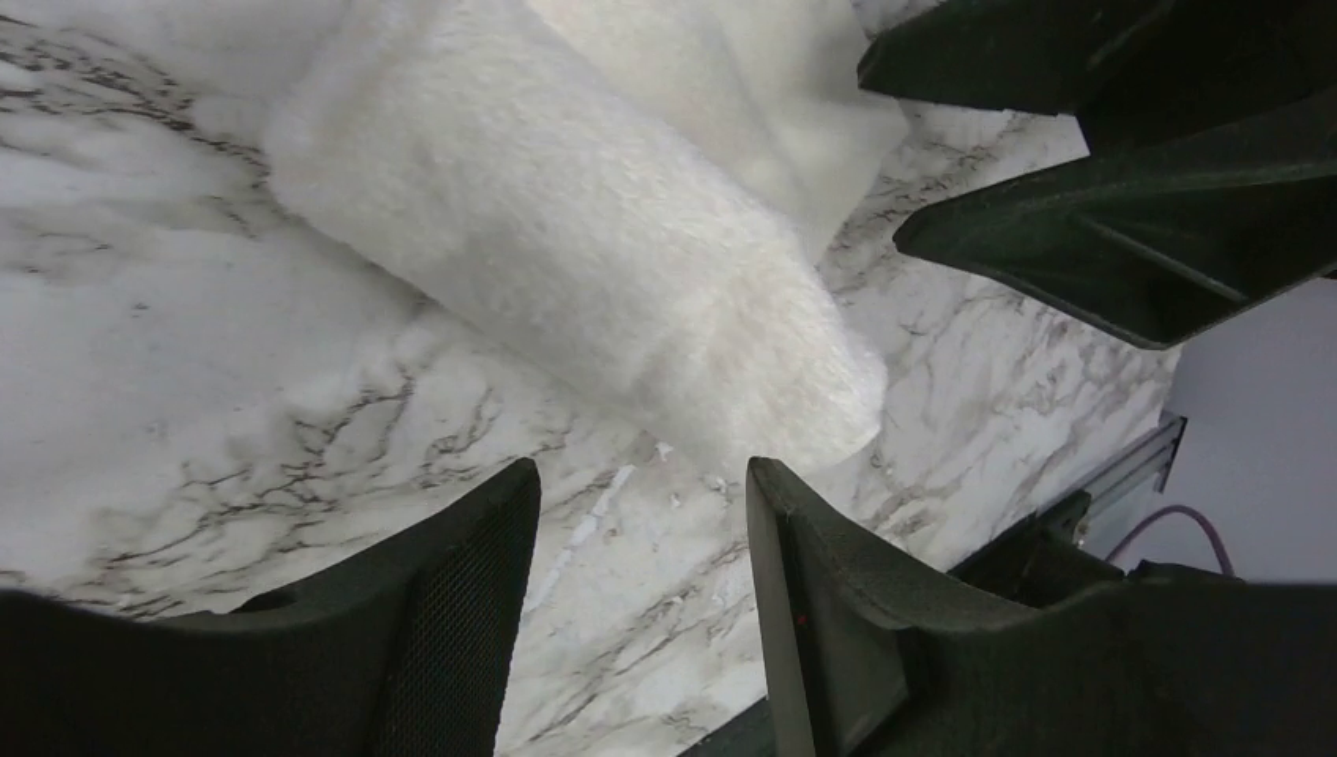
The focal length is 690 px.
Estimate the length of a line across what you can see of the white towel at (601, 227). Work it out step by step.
Actual size: about 14.2 cm
Edge pixels: (320, 52), (880, 400)
Size in pixels = sqrt((880 - 320)^2 + (400 - 52)^2) = 659 px
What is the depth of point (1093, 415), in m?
0.55
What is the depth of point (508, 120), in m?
0.12
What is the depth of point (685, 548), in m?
0.28
